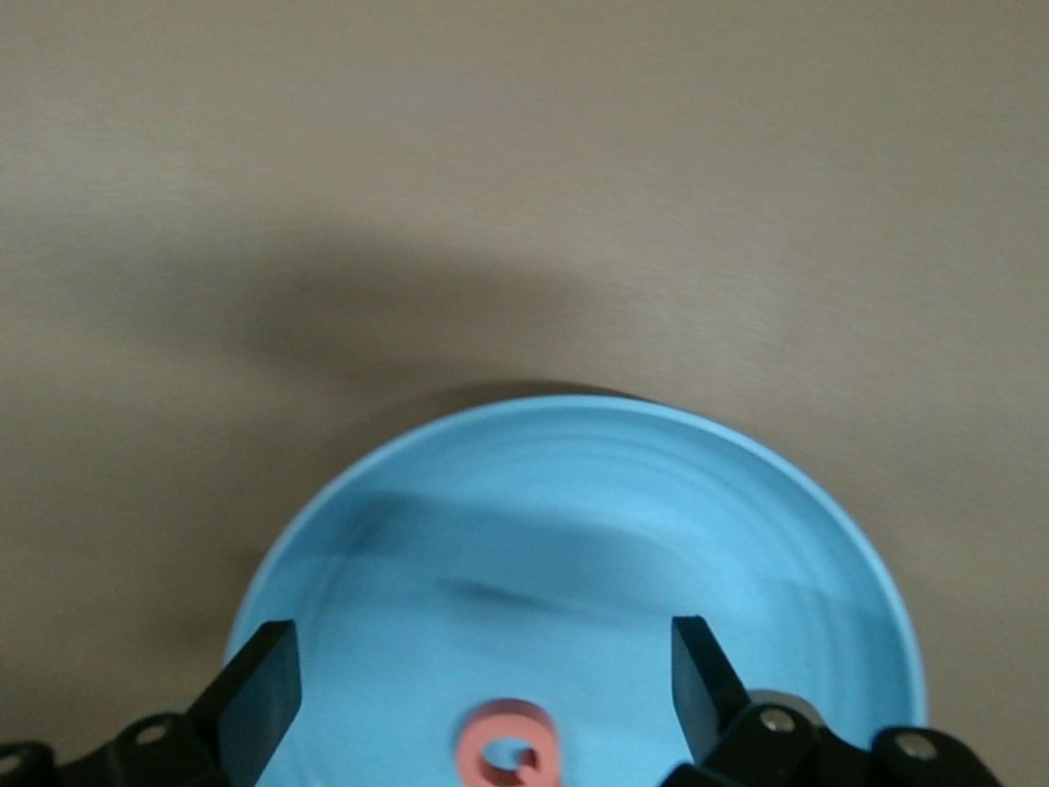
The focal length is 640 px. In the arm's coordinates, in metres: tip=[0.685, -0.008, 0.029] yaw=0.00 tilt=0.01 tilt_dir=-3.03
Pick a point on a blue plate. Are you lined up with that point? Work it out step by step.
Blue plate: at (515, 550)
Going straight down, the gripper lands at: (493, 577)
Error right in the image ~ 0.006 m
Error up in the image ~ 0.009 m
Image right, in the arm's axes = (cos(yaw), sin(yaw)) = (cos(0.00), sin(0.00)) = (1.000, 0.000)
Image up, in the arm's axes = (-sin(yaw), cos(yaw)) = (0.000, 1.000)
Move = error right * image right + error up * image up = 0.006 * (1.000, 0.000) + 0.009 * (0.000, 1.000) = (0.006, 0.009) m
Goal = tip + move = (0.685, -0.008) + (0.006, 0.009) = (0.691, 0.001) m
Length of the move = sqrt(0.006**2 + 0.009**2) = 0.011 m
Lined up (within 0.02 m)? 0.011 < 0.02, so yes
